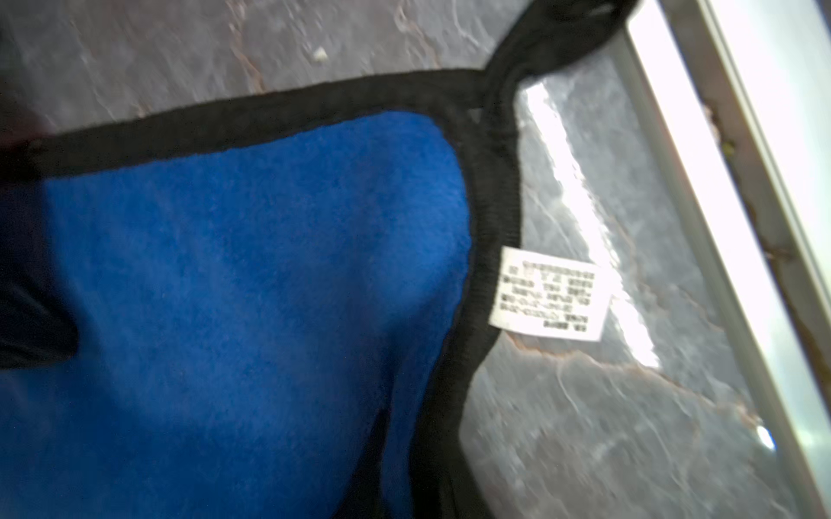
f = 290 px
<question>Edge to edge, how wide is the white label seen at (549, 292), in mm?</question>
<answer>32 mm.</answer>
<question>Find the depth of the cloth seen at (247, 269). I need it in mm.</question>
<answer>102 mm.</answer>
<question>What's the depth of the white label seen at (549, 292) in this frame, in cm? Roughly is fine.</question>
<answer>9 cm.</answer>
